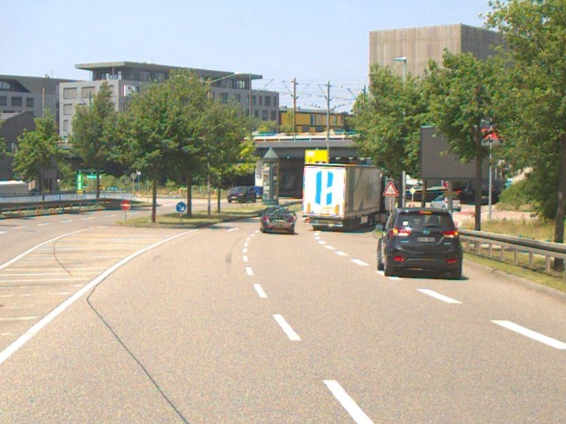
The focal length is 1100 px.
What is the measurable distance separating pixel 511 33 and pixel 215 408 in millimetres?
21117

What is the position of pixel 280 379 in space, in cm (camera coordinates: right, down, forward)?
(-3, 144, 998)

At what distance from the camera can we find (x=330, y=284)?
22.3 m

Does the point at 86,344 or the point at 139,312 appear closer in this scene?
the point at 86,344

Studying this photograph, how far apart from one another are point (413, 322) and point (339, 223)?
51.7m

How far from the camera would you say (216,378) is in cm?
996

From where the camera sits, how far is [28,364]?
10277 millimetres

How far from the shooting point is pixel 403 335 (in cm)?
1377

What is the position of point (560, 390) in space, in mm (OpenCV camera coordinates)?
(2376, 1473, 9858)

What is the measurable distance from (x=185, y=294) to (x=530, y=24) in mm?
11843

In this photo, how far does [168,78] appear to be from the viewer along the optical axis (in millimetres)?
75821

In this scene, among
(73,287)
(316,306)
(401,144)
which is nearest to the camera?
(316,306)

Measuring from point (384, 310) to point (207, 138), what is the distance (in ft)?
157

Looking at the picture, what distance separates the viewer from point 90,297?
1779cm

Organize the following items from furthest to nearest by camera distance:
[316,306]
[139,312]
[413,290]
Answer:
[413,290] → [316,306] → [139,312]

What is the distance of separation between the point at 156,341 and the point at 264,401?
382 cm

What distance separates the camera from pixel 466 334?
14.1 metres

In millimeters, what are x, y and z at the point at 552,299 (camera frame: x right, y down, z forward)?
(4772, 1504, 20348)

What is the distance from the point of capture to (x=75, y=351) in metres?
11.3

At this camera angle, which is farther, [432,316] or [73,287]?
[73,287]

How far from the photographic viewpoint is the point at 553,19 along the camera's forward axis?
86.1ft

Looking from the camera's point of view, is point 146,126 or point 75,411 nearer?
point 75,411

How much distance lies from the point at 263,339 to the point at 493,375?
10.4ft
